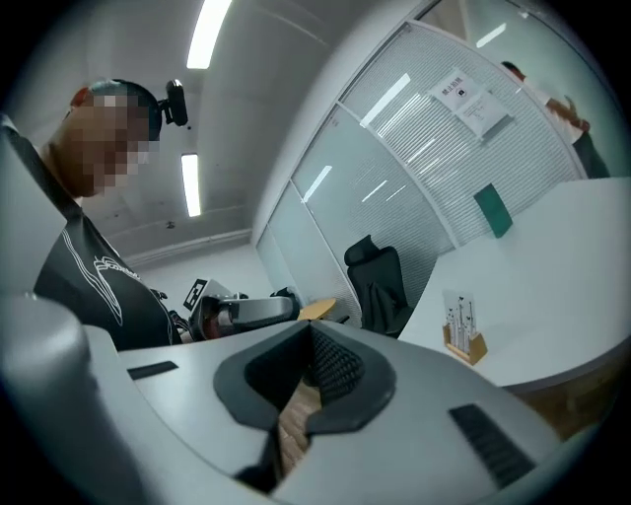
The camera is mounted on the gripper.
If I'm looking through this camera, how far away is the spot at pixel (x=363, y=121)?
Around 1.03 meters.
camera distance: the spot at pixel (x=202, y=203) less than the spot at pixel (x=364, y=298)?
No
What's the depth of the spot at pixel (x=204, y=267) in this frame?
3.05 meters or so.
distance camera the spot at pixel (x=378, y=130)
0.97 meters.
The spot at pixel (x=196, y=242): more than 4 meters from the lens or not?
No
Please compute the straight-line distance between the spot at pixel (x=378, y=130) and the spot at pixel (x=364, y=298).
Close to 1.35 meters.
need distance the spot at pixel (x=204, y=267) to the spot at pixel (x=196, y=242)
They're about 0.68 meters apart.
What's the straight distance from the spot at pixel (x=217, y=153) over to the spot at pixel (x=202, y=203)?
Around 1.34 meters.
